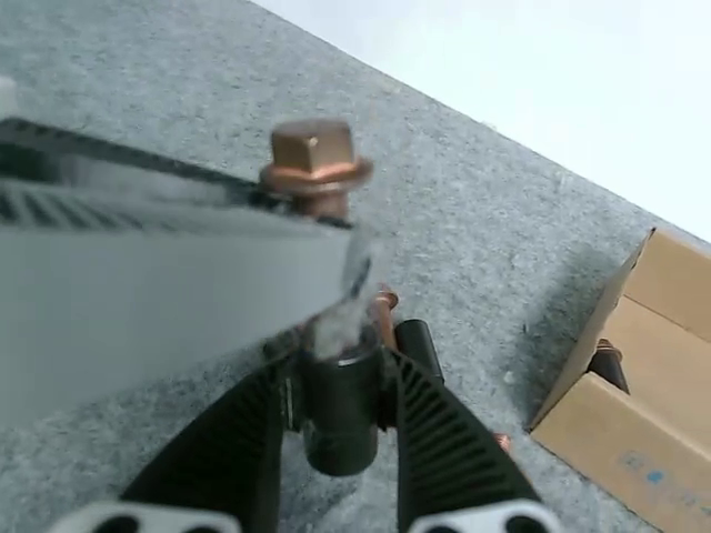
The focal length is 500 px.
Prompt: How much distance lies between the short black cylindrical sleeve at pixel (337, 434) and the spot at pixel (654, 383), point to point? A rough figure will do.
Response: Approximately 235 mm

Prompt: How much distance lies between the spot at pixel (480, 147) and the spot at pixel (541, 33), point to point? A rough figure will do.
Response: Approximately 99 mm

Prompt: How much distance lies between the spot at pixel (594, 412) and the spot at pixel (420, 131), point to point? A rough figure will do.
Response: Approximately 287 mm

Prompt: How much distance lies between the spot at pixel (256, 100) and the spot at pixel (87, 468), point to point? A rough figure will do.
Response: Approximately 300 mm

